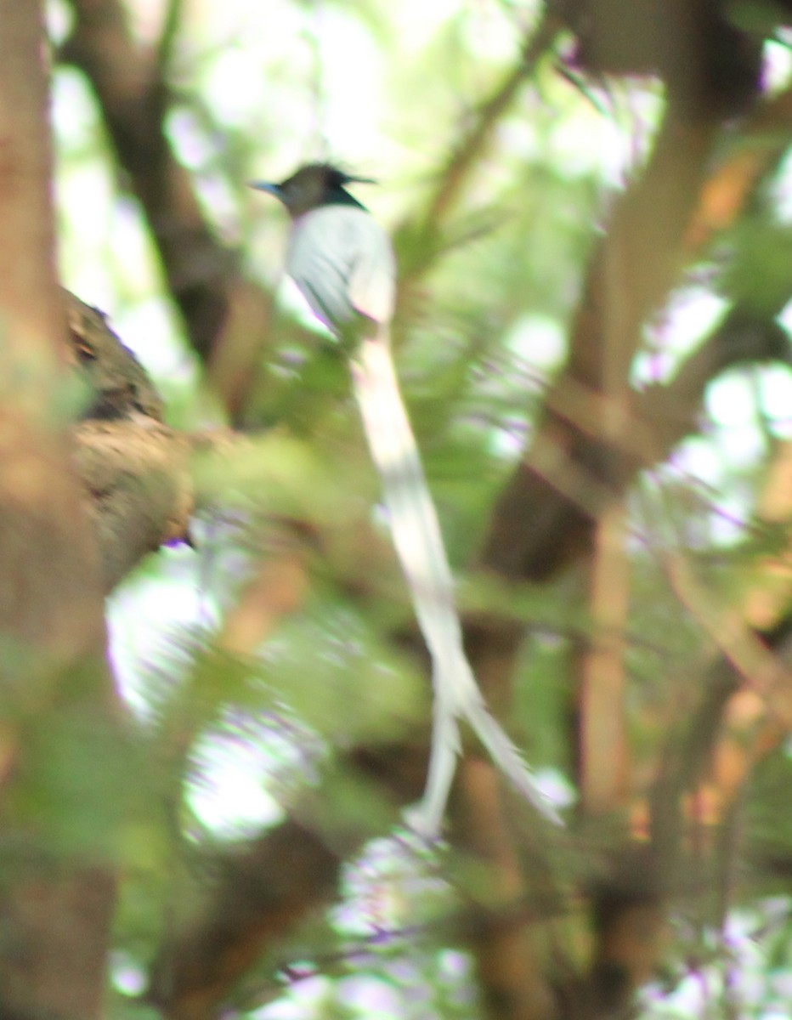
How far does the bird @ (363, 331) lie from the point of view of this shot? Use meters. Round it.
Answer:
1.1
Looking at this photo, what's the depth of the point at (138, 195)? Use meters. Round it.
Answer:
1.6
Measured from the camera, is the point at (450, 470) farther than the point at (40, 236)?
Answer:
yes
